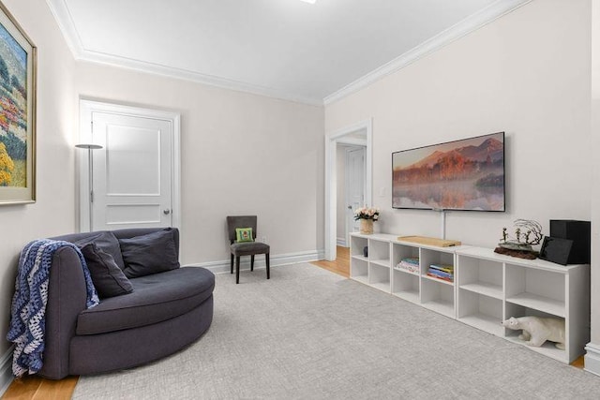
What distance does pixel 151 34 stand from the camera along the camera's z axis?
127 inches

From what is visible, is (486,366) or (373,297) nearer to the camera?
(486,366)

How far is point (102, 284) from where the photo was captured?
204 cm

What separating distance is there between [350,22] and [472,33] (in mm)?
1228

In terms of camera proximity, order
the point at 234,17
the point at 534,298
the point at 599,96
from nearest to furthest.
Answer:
the point at 599,96
the point at 534,298
the point at 234,17

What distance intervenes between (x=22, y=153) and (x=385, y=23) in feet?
10.8

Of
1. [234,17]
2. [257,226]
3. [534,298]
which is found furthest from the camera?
[257,226]

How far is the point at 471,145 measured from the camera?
2.95 meters

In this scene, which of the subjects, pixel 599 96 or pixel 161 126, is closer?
pixel 599 96

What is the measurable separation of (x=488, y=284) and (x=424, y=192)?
3.74 ft

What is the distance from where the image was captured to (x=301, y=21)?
299 centimetres

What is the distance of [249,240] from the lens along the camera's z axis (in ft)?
14.3

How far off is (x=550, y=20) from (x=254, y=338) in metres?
3.51

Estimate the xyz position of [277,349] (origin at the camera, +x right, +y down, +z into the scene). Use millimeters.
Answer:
(-162, 1103, 2195)

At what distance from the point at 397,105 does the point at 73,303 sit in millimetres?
3822

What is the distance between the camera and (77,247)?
199cm

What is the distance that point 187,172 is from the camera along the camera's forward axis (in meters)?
4.25

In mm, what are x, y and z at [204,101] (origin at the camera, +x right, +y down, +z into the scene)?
(-1397, -1445, 4383)

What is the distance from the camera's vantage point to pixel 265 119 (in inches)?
191

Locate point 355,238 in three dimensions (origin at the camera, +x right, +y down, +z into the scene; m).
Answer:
(0.77, 0.53, 4.14)

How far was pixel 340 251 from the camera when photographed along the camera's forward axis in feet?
20.4

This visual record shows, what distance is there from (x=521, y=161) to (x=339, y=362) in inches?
89.8

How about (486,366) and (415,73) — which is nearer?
(486,366)
